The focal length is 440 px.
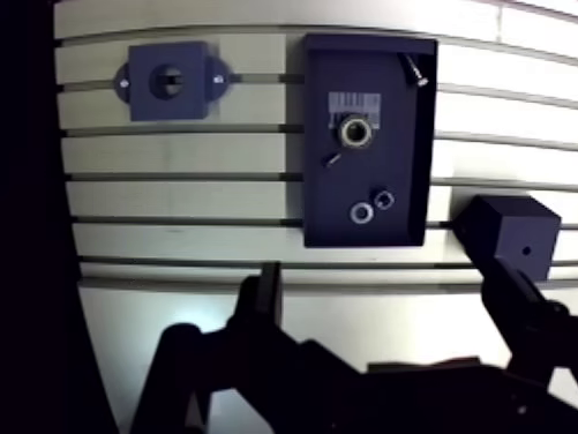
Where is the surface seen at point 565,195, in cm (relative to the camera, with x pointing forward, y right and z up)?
(45.5, 33.0, 2.6)

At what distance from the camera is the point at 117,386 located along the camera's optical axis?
53.8 centimetres

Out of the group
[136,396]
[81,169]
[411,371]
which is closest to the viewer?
[411,371]

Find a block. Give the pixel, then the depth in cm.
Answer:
[511,237], 39.7 cm

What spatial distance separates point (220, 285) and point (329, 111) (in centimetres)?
22.6

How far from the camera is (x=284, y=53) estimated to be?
0.410 meters

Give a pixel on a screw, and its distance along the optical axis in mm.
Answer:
[419, 76], 396 mm

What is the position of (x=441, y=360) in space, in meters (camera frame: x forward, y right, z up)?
(0.519, 0.192, -0.183)

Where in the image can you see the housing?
(171, 82)

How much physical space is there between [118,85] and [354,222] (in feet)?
0.926

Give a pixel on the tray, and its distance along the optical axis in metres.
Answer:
(322, 219), 0.462 metres

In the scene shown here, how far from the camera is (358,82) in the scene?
412 mm

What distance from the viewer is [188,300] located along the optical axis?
48.9 centimetres

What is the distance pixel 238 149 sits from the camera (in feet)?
1.455

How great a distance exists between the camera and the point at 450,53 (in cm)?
40.6

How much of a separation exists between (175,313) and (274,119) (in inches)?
9.71

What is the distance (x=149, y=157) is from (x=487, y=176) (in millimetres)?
363

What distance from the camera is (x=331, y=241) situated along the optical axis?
46.1 centimetres

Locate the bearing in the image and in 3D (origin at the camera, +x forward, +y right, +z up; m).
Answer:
(354, 131), at (0.427, 0.064, 0.084)

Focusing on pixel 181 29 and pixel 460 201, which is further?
pixel 460 201

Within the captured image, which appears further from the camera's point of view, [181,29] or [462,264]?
[462,264]

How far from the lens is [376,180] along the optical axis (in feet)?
1.464
